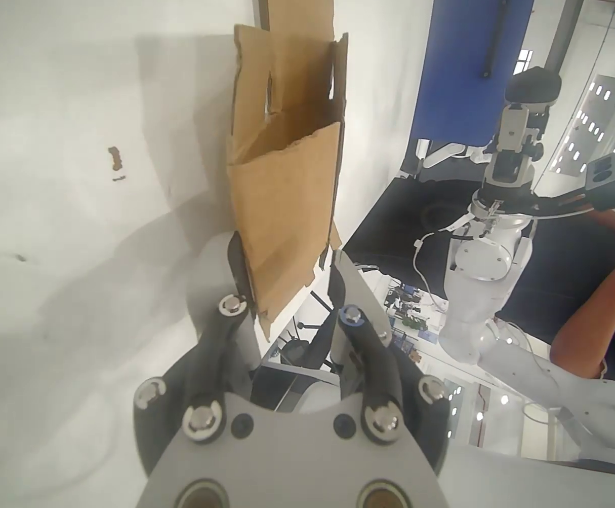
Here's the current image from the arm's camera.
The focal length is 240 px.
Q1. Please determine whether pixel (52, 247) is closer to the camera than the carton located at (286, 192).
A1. yes

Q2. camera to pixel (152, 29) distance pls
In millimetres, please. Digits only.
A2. 78

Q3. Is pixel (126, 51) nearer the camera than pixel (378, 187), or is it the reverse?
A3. pixel (126, 51)

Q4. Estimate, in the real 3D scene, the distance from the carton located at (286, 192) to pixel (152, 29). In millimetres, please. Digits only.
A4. 79

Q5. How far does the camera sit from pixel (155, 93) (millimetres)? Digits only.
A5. 87

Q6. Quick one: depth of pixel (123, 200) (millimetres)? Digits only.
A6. 89

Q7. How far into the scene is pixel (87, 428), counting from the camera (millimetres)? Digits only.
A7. 101

